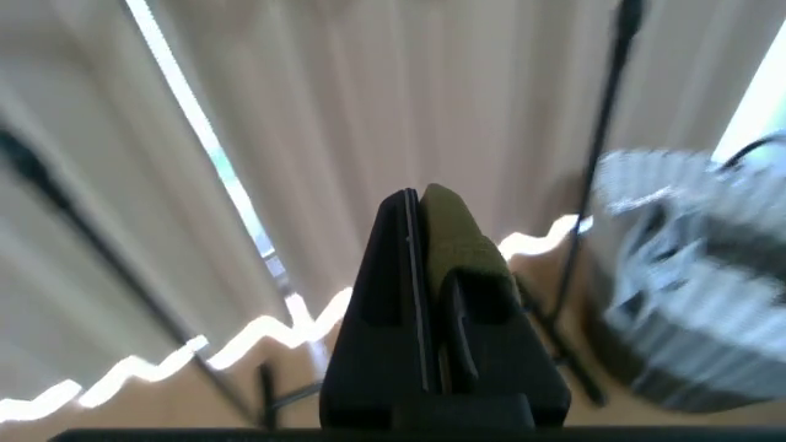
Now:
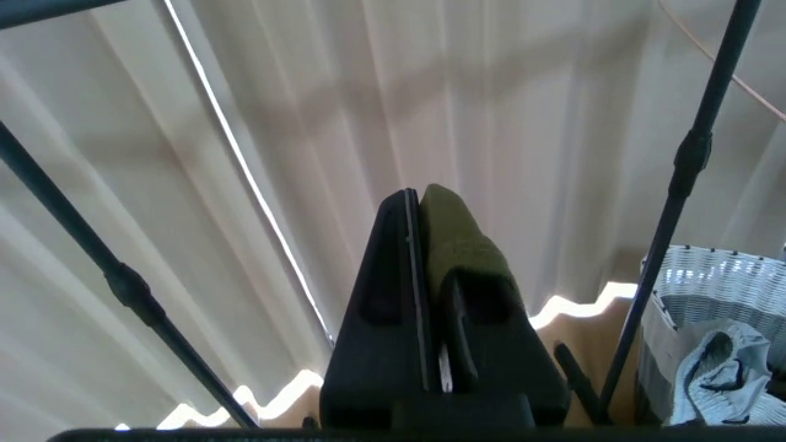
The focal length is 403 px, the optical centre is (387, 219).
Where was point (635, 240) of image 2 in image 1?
[576, 162]
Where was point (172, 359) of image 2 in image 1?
[108, 308]
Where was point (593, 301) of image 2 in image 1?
[545, 234]
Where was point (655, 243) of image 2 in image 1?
[596, 124]
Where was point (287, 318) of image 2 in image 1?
[234, 256]
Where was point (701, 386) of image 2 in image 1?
[643, 258]
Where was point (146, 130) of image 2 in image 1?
[52, 18]
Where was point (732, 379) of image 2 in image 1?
[669, 248]
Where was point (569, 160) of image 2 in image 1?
[513, 70]
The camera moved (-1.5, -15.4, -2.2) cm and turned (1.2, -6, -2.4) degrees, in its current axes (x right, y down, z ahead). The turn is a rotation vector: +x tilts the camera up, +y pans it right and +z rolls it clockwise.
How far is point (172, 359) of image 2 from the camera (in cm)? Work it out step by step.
Same point in image 1: (108, 308)
Lens distortion: small
Corrected for the turn = (108, 308) rotated by (-1.2, 6, 2.4) degrees = (162, 301)
Parallax in y = 301 - 359 = -58 px
Pixels from centre = 301 - 219 = 82 px
Depth = (focal length · move down - pixels from centre · move ahead) / parallax = (403 · (-15.4) - 82 · (-2.2)) / (-58) = (-6206.2 - (-180.4)) / (-58) = -6025.8 / (-58) = 103.9 cm
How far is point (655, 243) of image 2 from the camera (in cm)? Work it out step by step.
Same point in image 1: (596, 124)
Lens distortion: small
Corrected for the turn = (596, 124) rotated by (-1.2, 6, 2.4) degrees = (656, 137)
Parallax in y = 137 - 243 = -106 px
Pixels from centre = 137 - 219 = -82 px
Depth = (focal length · move down - pixels from centre · move ahead) / parallax = (403 · (-15.4) - (-82) · (-2.2)) / (-106) = (-6206.2 - 180.4) / (-106) = -6386.6 / (-106) = 60.3 cm
